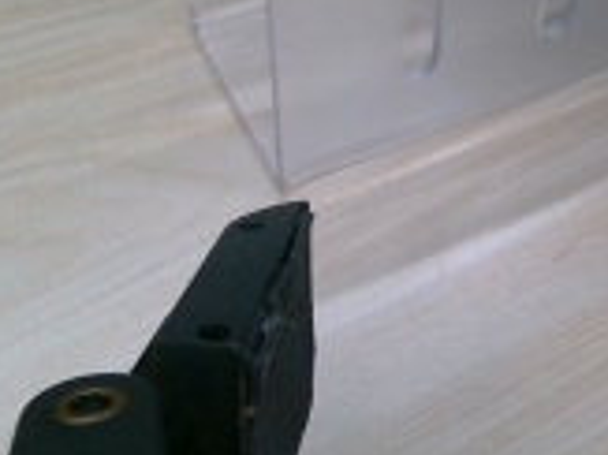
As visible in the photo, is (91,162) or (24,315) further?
(91,162)

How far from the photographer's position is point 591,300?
18.6 cm

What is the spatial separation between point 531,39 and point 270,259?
0.129 meters

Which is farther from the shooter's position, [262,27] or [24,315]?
[262,27]

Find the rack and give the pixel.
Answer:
[412, 42]

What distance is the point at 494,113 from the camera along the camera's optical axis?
21.7 centimetres

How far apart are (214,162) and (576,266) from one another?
0.309 feet

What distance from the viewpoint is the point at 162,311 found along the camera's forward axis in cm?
18.8

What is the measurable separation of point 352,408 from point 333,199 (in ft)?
0.179

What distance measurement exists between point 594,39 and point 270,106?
0.088 m

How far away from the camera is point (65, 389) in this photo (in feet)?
0.247

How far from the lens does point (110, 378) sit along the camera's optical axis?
7.6 cm

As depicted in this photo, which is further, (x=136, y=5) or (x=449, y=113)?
(x=136, y=5)

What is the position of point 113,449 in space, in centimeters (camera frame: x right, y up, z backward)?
(-1.5, -1.8, -6.7)

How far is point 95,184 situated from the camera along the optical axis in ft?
0.680

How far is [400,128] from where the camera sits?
0.664 ft

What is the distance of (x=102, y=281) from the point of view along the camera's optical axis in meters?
0.193

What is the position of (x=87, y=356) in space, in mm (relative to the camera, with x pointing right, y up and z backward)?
(-46, -28, -182)
